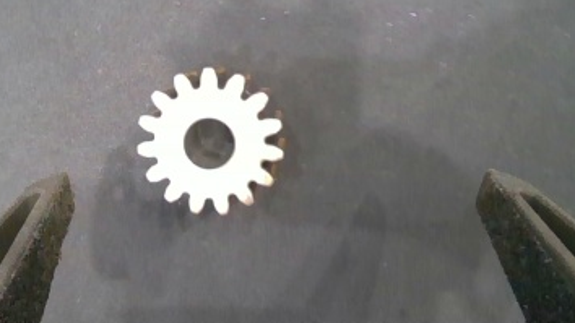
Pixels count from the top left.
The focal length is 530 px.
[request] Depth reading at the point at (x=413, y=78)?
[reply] 17.1 cm.
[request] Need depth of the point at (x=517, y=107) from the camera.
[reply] 17.2 cm.
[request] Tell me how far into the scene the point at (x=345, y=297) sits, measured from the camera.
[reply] 18.5 cm.
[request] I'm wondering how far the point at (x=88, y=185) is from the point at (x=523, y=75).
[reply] 14.4 cm.
